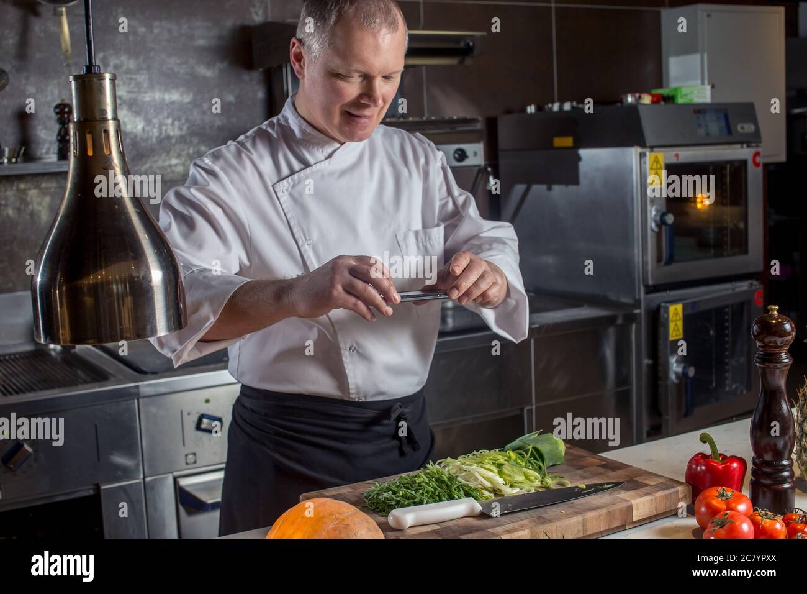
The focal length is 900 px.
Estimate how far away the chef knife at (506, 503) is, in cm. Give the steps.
Edges: (387, 515), (621, 485)
Actual size parallel to the image plane ≈ 35.2 cm
Size in the image = sqrt((621 - 387)^2 + (515 - 485)^2) = 236 px
Depth = focal length * actual size / size in the image = 900 * 35.2 / 236 = 134.2 cm
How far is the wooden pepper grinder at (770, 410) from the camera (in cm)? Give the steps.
Edges: (772, 305), (772, 512)
Actual size parallel to the image plane ≈ 31.1 cm
Size in the image = 512 - 305 = 207 px
Depth = focal length * actual size / size in the image = 900 * 31.1 / 207 = 135.2 cm
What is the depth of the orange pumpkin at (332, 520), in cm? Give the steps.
Edges: (266, 535), (384, 536)
Actual size parallel to the image plane ≈ 15.6 cm
Size in the image = sqrt((384 - 266)^2 + (536 - 535)^2) = 118 px
Depth = focal length * actual size / size in the image = 900 * 15.6 / 118 = 119.0 cm
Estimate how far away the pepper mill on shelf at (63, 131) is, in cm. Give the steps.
Edges: (62, 101), (62, 160)
Actual size parallel to the image plane ≈ 18.6 cm
Size in the image = 160 - 101 = 59 px
Depth = focal length * actual size / size in the image = 900 * 18.6 / 59 = 283.7 cm
